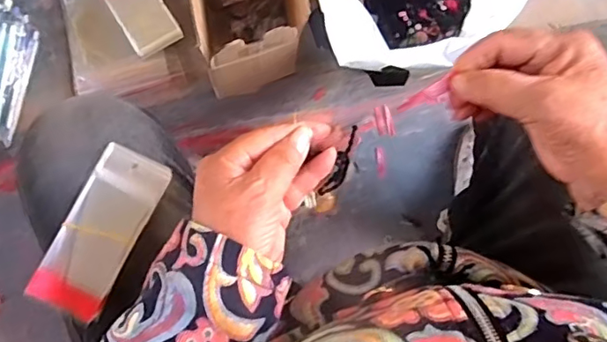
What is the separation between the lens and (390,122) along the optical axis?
87.4 cm

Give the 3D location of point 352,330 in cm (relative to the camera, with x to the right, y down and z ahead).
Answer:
(2.4, 7.9, 27.1)

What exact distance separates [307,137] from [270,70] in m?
0.31

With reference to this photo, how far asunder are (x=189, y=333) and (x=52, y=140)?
198 mm

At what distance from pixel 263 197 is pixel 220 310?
66 mm

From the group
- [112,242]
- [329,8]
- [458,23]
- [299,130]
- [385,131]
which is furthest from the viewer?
[385,131]

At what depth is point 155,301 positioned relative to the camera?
11.60 inches

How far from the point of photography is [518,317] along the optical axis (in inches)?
10.47

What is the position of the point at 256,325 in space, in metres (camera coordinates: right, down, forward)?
(-0.027, 0.086, 0.302)

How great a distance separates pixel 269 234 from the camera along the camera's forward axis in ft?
1.01

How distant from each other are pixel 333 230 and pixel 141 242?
0.49 meters

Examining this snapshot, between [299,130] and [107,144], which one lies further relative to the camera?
[107,144]

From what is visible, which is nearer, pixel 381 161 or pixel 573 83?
pixel 573 83

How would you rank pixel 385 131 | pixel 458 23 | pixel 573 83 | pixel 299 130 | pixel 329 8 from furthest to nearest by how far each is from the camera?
pixel 385 131 > pixel 458 23 > pixel 329 8 > pixel 299 130 > pixel 573 83

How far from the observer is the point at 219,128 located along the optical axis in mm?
848

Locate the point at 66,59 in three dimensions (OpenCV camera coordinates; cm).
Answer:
(-31.5, -14.8, 68.7)

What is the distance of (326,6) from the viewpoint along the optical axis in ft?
1.85

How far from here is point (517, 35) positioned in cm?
31.9

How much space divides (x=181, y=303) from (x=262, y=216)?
0.212 ft

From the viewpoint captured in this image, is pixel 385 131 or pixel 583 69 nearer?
pixel 583 69

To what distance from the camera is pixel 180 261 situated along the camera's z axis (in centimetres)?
29.6

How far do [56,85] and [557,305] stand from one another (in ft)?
2.07

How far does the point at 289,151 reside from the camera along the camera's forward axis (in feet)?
1.07
